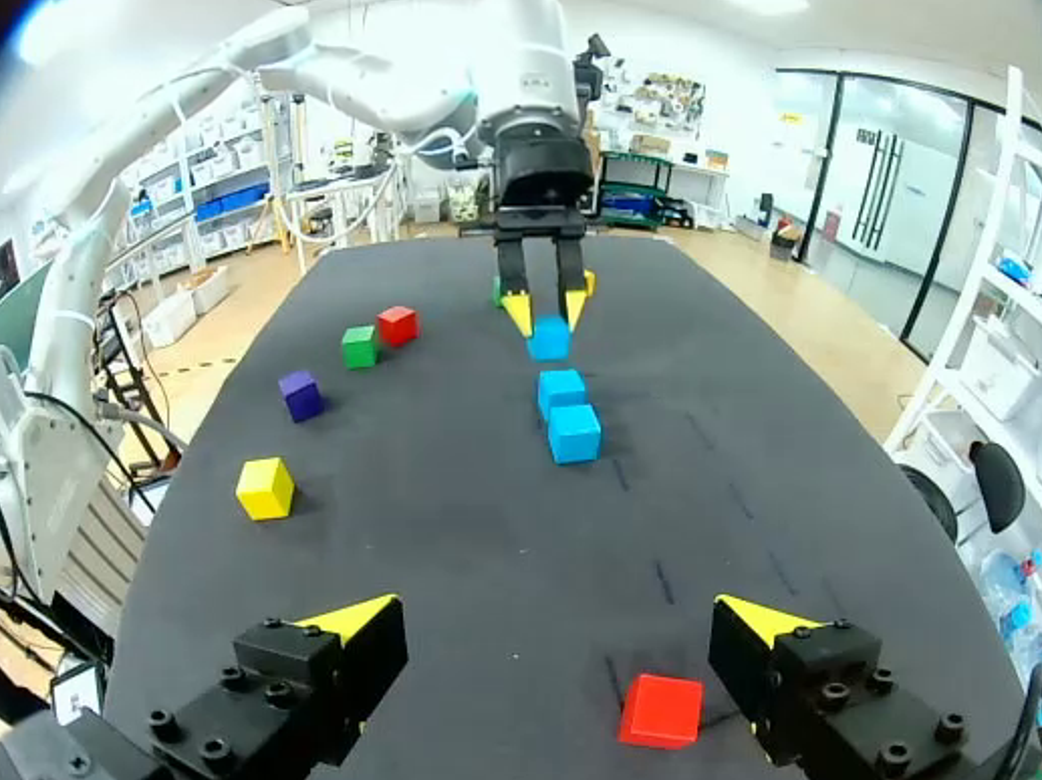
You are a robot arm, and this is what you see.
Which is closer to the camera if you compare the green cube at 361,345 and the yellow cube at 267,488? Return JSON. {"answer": "yellow cube"}
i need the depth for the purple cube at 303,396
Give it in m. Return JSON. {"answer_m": 0.301}
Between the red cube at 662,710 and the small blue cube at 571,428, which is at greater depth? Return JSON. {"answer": "small blue cube"}
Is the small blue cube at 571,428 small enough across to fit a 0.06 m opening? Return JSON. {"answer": true}
